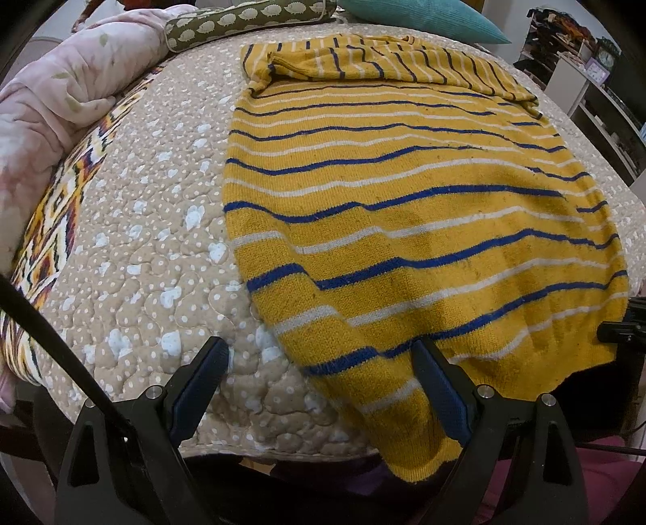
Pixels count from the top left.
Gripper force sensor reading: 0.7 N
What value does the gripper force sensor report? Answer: It reports 0.7 N.
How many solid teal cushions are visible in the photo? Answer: There is one solid teal cushion.
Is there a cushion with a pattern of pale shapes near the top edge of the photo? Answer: Yes, there is.
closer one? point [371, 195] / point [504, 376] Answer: Point [504, 376] is in front.
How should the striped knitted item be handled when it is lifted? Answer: Grip it gently and avoid snagging the knit.
